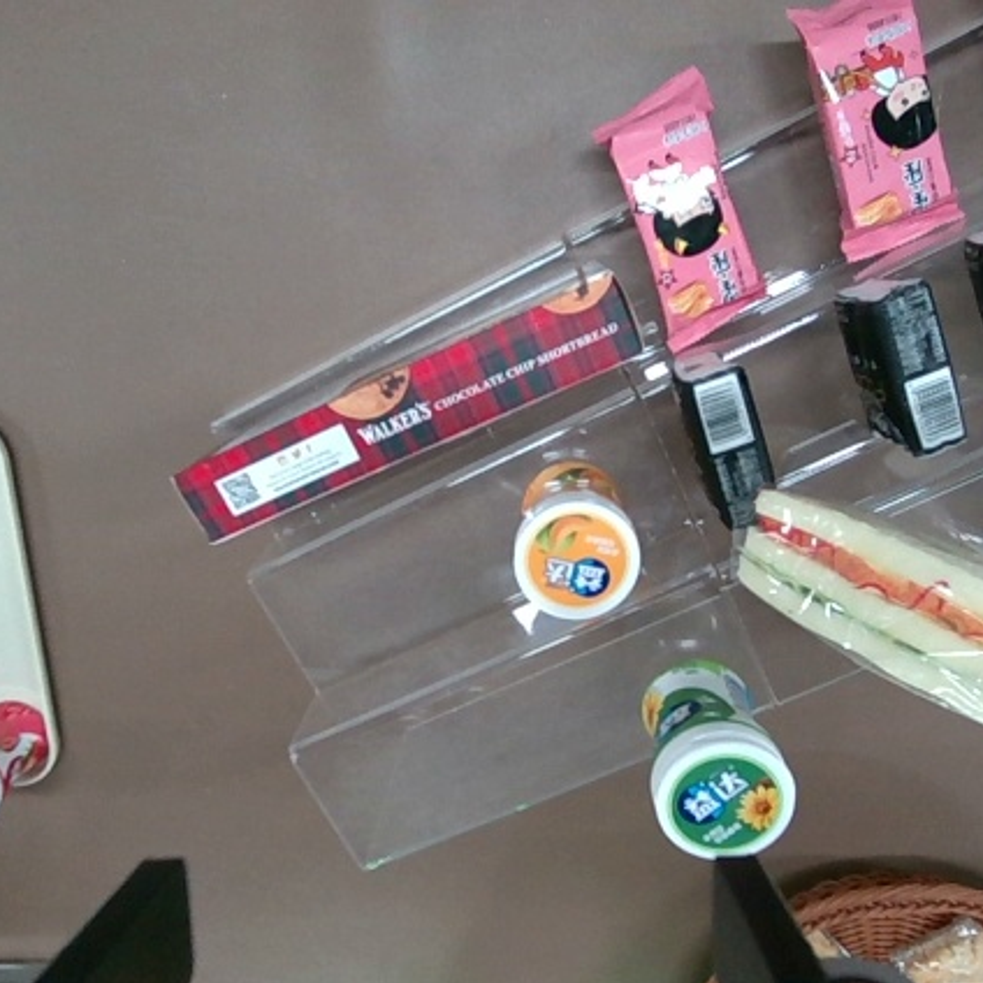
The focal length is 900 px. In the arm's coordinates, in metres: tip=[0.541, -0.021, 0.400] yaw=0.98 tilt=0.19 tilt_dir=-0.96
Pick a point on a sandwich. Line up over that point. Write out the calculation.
Sandwich: at (977, 631)
Spot straight below the gripper: (533, 509)
Gap right in the picture ≈ 0.166 m
Gap up in the picture ≈ -0.031 m
Picture right, in the arm's axes = (cos(yaw), sin(yaw)) = (cos(0.98), sin(0.98)) = (0.557, 0.830)
Picture up, in the arm's axes = (-sin(yaw), cos(yaw)) = (-0.830, 0.557)
Move = gap right × picture right + gap up × picture up = 0.166 × (0.557, 0.830) + (-0.031) × (-0.830, 0.557) = (0.118, 0.121) m
Goal = tip + move = (0.541, -0.021) + (0.118, 0.121) = (0.659, 0.100) m
Distance to move = √(0.118² + 0.121²) = 0.169 m
Lined up before moving (within 0.02 m)? 0.169 ≥ 0.02, so no
